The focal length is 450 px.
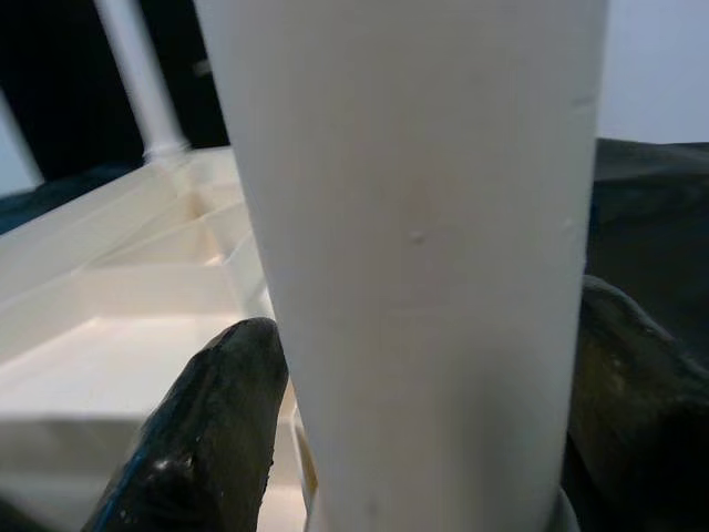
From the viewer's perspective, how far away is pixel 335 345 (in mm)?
62

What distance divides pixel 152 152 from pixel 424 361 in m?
0.53

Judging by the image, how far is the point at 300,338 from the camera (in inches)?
2.56

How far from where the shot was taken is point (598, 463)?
0.06 m

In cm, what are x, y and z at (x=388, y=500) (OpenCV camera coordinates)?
(0.5, 3.7, 6.8)

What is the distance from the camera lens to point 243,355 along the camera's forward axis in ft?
0.25

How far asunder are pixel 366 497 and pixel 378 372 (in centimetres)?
2.3

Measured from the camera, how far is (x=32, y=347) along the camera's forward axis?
25.5 centimetres

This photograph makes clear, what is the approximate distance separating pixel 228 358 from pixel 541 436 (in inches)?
1.96

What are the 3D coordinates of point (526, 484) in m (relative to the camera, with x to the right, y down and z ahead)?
(0.025, 0.033, 0.066)

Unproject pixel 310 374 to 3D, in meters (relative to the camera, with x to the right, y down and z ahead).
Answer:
(-0.007, 0.017, 0.067)

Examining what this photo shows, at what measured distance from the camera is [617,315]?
69 mm

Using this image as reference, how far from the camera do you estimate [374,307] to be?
5.8cm

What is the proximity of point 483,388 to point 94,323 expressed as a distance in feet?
0.93

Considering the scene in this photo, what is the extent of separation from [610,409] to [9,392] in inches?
10.34

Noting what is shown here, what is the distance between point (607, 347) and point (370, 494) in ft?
0.14

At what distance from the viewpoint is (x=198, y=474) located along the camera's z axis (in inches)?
2.27

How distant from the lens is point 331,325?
61 mm
